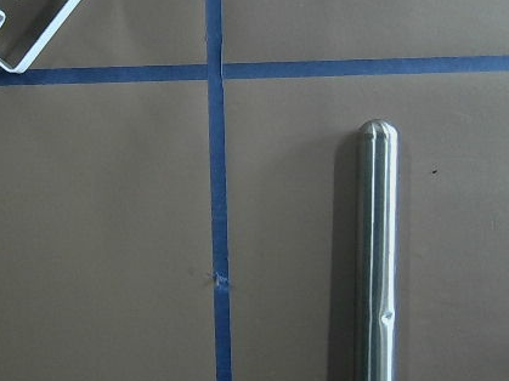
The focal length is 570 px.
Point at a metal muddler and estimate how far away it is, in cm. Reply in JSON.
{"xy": [375, 229], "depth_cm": 34.6}
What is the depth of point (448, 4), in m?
0.348
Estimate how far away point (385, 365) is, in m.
0.346
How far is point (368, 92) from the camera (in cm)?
35.1
